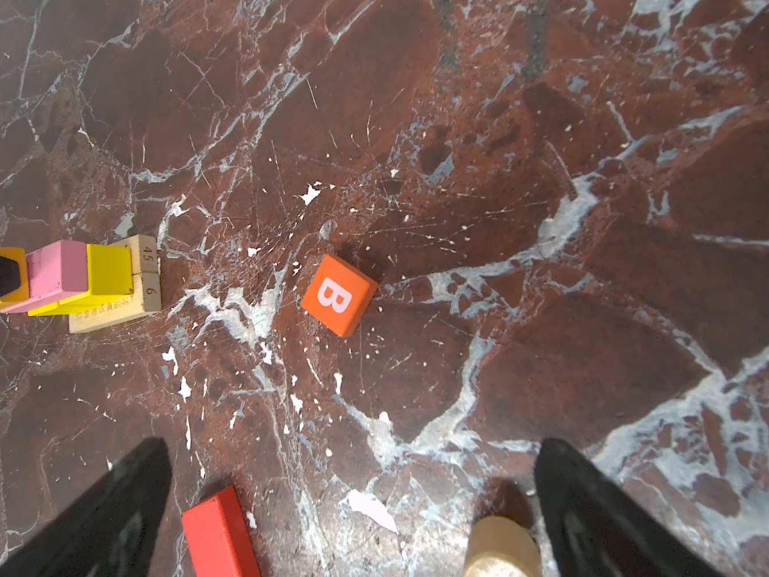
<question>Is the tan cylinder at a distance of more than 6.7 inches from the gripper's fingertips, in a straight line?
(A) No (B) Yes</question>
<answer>A</answer>
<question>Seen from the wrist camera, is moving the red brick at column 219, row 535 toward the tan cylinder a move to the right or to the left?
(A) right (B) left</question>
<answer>A</answer>
